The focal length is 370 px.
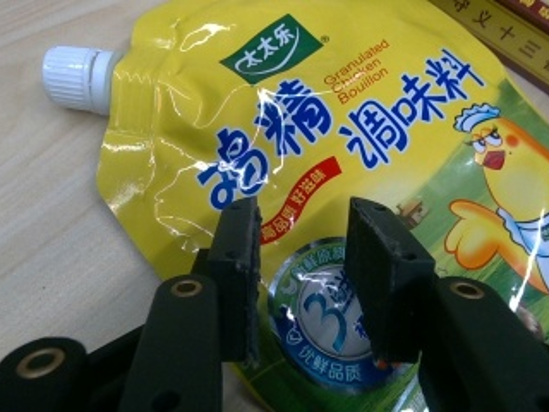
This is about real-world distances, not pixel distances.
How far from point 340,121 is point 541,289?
0.252 feet

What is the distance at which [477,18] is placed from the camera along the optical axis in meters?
0.159

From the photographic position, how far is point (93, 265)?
4.54 inches

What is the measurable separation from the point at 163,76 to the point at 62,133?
0.136 ft

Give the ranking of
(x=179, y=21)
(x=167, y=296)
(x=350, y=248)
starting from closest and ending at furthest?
(x=167, y=296) → (x=350, y=248) → (x=179, y=21)

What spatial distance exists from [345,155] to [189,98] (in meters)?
0.055

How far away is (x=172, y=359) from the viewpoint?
50 millimetres

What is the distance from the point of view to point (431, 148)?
0.120 meters

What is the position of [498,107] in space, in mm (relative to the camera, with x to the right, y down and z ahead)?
(78, -34, 129)

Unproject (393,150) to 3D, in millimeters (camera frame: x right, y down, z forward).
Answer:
(38, -18, 119)

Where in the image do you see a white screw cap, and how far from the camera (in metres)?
(78, 78), 0.123 metres

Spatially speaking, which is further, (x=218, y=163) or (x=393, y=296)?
(x=218, y=163)

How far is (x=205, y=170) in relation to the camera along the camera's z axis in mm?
119

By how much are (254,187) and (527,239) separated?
0.084 meters

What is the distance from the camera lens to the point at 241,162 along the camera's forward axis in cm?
11.9

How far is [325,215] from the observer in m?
0.115

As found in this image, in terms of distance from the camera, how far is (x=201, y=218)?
10.9cm

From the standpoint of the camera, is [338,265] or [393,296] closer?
[393,296]
